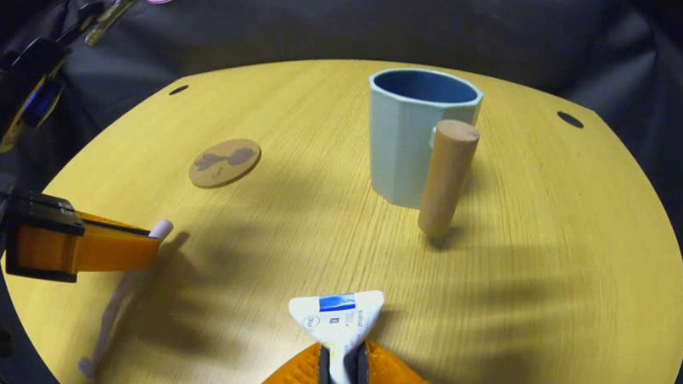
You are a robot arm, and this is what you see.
Point to the cup. Answer: (417, 134)
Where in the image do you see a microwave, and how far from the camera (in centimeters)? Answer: There isn't a microwave in this view.
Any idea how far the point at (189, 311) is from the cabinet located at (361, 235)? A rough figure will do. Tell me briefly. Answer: There isn't a cabinet in this view.
Quick one: depth of the point at (380, 111)? A rough figure will do. Tell me briefly. Answer: 18 centimeters.
Tell me the distance from the camera to the table located at (562, 278). A rough figure will do. Tell me briefly. Answer: The depth is 15 centimeters.
